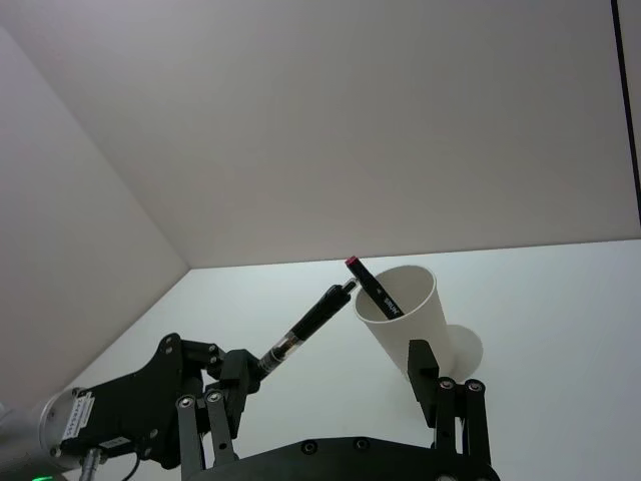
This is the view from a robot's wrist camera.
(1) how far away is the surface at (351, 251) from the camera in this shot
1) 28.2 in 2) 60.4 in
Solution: 1)
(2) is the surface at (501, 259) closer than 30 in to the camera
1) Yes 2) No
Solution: 1)
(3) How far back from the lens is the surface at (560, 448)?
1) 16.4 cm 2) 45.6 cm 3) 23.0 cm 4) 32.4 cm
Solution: 4)
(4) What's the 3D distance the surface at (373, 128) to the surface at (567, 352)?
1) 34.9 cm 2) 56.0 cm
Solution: 1)
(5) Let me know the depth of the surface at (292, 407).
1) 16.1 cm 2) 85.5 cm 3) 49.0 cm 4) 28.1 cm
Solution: 3)
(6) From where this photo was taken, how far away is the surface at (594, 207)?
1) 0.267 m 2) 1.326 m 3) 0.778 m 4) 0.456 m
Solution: 4)
